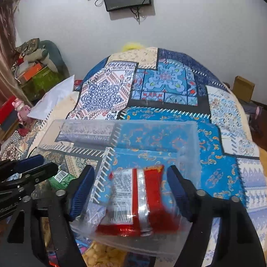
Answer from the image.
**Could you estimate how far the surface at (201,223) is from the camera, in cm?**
Somewhere near 4.7 cm.

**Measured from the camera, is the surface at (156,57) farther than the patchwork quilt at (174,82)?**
yes

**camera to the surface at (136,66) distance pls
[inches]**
Close to 15.1 in.

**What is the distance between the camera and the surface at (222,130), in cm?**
I'd say 23.2 cm.

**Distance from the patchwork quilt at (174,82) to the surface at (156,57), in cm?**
About 14.5 cm, straight-line.

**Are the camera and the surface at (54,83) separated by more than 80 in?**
no

